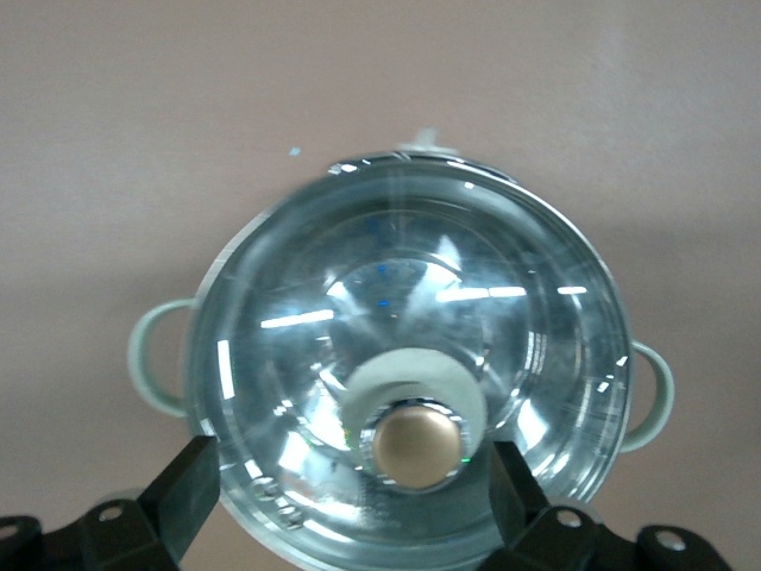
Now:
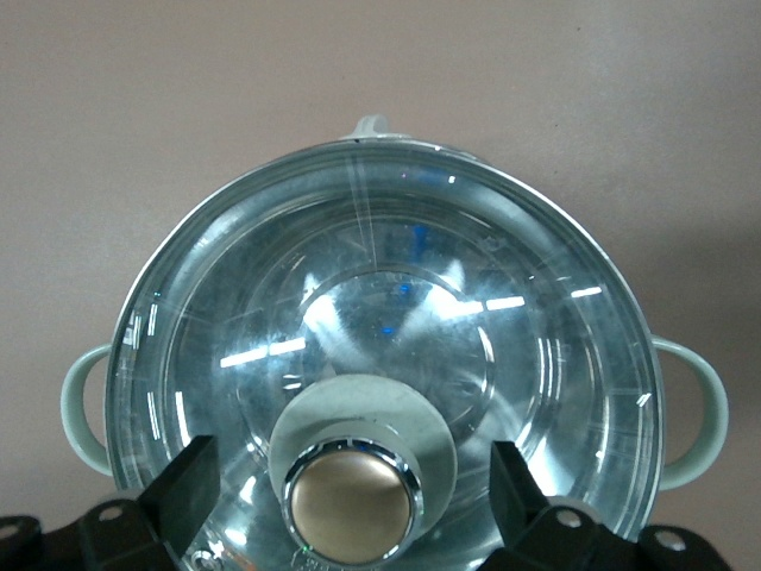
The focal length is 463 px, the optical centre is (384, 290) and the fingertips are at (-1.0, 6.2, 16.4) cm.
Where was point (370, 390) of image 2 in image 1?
[425, 361]
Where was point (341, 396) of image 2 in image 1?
[404, 365]
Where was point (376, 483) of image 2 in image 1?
[437, 431]
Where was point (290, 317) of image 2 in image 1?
[323, 290]
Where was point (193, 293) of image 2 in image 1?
[257, 270]
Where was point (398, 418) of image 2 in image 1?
[447, 384]
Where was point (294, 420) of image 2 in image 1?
[366, 381]
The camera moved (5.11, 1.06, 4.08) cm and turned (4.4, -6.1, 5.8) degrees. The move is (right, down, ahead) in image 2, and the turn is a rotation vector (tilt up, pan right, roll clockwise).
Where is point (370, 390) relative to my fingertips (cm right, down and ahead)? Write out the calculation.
Same point in image 1: (425, 361)
Lens distortion: small
Corrected for the turn = (425, 361) rotated by (-4.4, 6.1, -5.8) degrees = (485, 392)
Disparity in x = 485 − 370 = 115 px
Pixels from centre = 485 − 384 = 101 px
Depth = (focal length × move right − pixels from centre × move ahead) ÷ disparity = (463 × 5.11 − 101 × 4.08) ÷ 115 = (2365.93 − 412.08) ÷ 115 = 1953.85 ÷ 115 = 17.0 cm
Right of the camera = (x − centre x) × depth ÷ focal length = (370 − 384) × 17.0 ÷ 463 = -0.5 cm
Down from the camera = (y − centre y) × depth ÷ focal length = (390 − 290) × 17.0 ÷ 463 = 3.7 cm
Offset = (right, down, depth) − fingertips = (-0.5, 3.7, 17.0) − (-1.0, 6.2, 16.4) = (0.5, -2.5, 0.6) cm
Between the fingers? no
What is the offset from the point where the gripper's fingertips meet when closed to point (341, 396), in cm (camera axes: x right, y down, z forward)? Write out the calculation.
Same point in image 1: (404, 365)
Lens distortion: small
Corrected for the turn = (404, 365) rotated by (-4.4, 6.1, -5.8) degrees = (464, 398)
Disparity in x = 464 − 341 = 123 px
Pixels from centre = 464 − 384 = 80 px
Depth = (focal length × move right − pixels from centre × move ahead) ÷ disparity = (463 × 5.11 − 80 × 4.08) ÷ 123 = (2365.93 − 326.4) ÷ 123 = 2039.53 ÷ 123 = 16.6 cm
Right of the camera = (x − centre x) × depth ÷ focal length = (341 − 384) × 16.6 ÷ 463 = -1.5 cm
Down from the camera = (y − centre y) × depth ÷ focal length = (396 − 290) × 16.6 ÷ 463 = 3.8 cm
Offset = (right, down, depth) − fingertips = (-1.5, 3.8, 16.6) − (-1.0, 6.2, 16.4) = (-0.5, -2.4, 0.2) cm
Between the fingers? no
